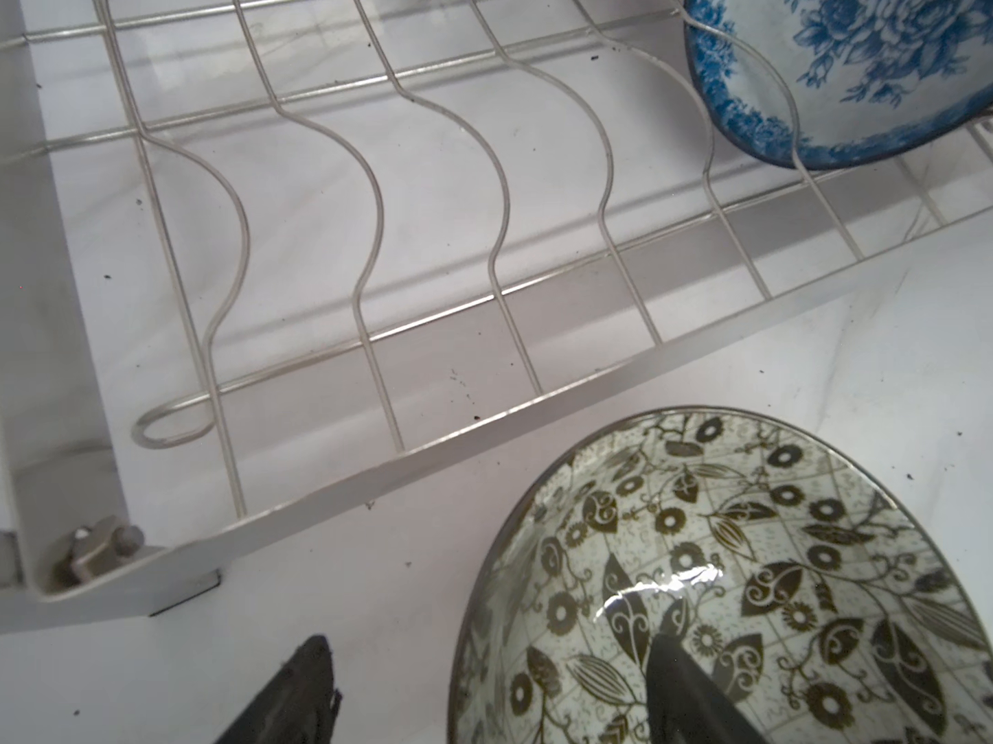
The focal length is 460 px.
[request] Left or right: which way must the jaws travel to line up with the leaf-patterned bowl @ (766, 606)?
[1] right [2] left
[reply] 1
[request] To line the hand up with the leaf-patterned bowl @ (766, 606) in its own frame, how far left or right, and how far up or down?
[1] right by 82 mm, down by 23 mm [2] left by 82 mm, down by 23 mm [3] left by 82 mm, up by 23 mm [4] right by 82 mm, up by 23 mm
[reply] 1
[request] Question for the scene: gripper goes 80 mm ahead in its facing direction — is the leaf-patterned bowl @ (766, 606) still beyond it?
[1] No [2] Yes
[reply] 1
